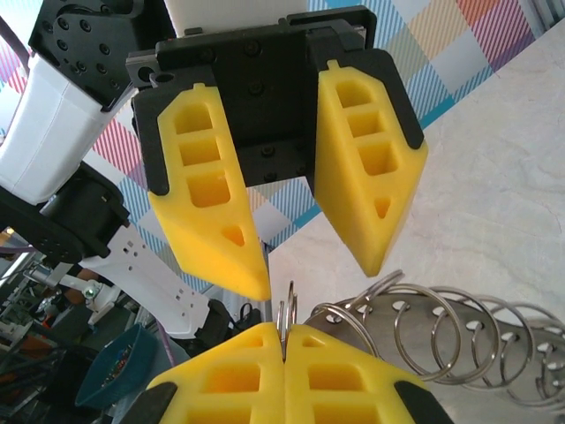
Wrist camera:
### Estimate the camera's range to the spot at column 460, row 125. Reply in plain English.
I'd say 60.3 cm.

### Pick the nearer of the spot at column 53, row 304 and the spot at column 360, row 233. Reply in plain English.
Should be the spot at column 360, row 233.

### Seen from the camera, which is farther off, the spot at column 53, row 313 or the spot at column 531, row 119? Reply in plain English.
The more distant is the spot at column 53, row 313.

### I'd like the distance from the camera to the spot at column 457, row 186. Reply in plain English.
Around 51.8 cm.

